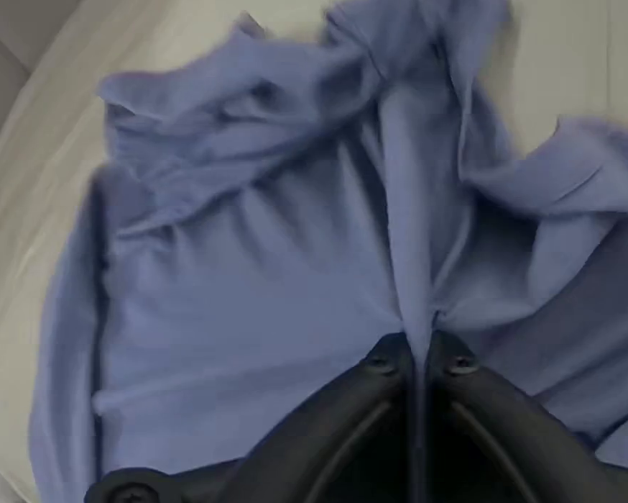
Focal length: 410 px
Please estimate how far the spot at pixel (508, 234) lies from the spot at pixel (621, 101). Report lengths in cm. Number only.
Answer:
9.4
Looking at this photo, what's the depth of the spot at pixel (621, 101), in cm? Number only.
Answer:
14.6
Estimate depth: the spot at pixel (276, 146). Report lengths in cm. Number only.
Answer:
18.4
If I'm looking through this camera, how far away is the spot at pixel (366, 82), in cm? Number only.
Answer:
16.5
